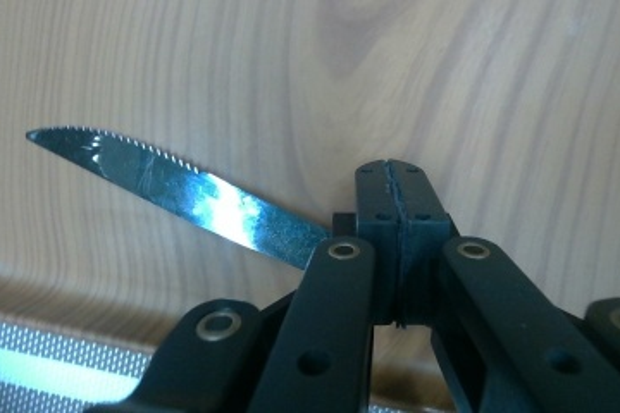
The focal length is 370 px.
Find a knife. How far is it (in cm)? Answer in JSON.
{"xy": [179, 202], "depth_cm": 10.9}
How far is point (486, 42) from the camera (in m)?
0.10
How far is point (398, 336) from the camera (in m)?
0.11
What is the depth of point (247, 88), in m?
0.11
